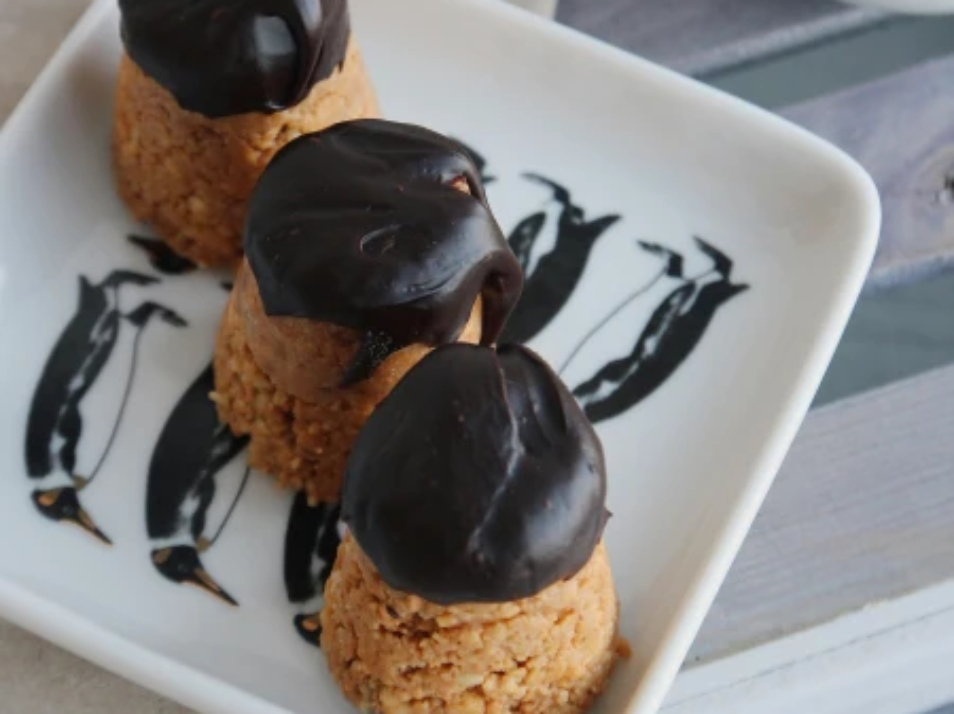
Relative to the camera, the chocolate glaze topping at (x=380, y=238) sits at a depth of 37.5 cm.
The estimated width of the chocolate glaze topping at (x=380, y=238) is 3.8 cm.
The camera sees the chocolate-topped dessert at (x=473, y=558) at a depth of 35.1 cm.
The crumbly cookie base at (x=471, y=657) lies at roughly 36.8 cm from the camera.
